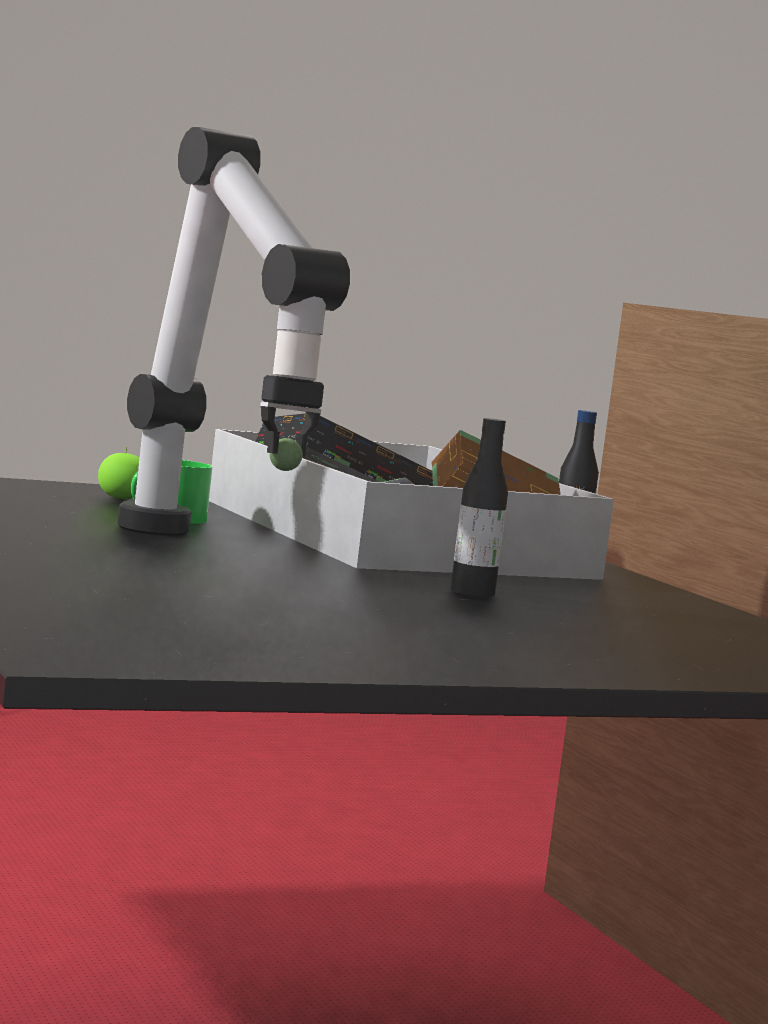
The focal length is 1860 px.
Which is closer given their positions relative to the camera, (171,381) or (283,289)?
(283,289)

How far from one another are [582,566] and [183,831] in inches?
53.80

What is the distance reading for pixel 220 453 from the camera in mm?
3045

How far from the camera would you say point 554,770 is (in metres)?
4.595

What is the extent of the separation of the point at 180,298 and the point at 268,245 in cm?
22.2

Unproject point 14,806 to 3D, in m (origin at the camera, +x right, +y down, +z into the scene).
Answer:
(-0.750, 0.598, 3.772)

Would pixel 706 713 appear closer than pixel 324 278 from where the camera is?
Yes

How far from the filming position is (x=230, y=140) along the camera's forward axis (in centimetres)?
253.3

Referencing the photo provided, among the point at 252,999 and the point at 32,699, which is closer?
the point at 32,699

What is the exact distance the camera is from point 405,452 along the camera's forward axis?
322.1cm

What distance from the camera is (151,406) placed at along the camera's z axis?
260.8 centimetres

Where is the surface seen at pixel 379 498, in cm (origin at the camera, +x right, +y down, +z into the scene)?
(-0.6, -1.9, 254.9)

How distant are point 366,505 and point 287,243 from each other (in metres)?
0.380

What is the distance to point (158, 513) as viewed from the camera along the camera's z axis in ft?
8.620

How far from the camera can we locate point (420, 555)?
8.500 ft

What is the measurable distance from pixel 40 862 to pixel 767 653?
1.685 meters

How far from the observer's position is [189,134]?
2542 mm
